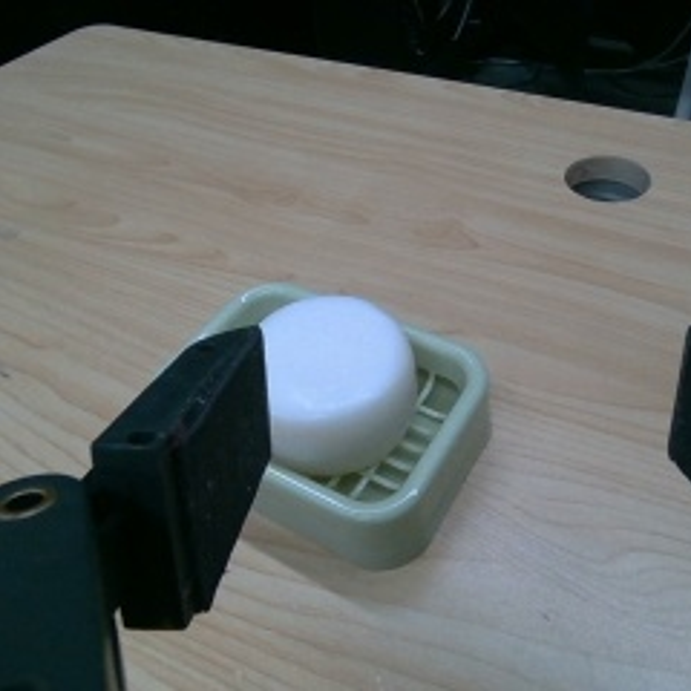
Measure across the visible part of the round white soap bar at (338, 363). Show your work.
True size: about 6.5 cm
Edge pixels: (332, 298), (349, 470)
Size in pixels = sqrt((349 - 332)^2 + (470 - 298)^2) = 173 px
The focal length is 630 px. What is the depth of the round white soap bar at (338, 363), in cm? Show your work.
Depth = focal length * true size / size in pixels = 630 * 6.5 / 173 = 23.7 cm
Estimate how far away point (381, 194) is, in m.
0.38
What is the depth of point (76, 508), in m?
0.06
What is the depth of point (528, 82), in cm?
172.9
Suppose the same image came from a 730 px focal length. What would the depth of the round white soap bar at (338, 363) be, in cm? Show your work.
Depth = focal length * true size / size in pixels = 730 * 6.5 / 173 = 27.4 cm
